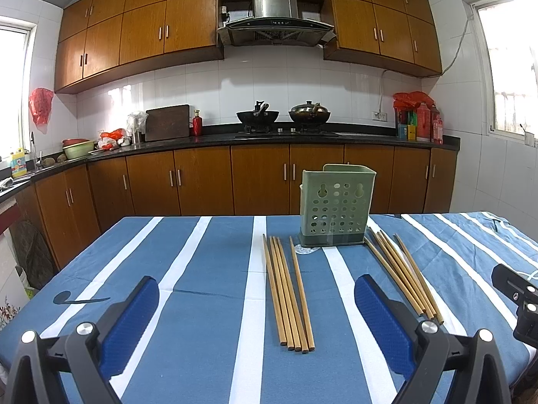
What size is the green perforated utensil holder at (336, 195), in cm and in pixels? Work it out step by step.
True size ~ 15.6 cm
Edges: (336, 245), (338, 164)
Apparent size = sqrt((338 - 336)**2 + (245 - 164)**2) = 81 px
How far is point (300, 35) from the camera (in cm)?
147.5
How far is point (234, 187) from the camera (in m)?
1.568
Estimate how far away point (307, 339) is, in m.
0.232
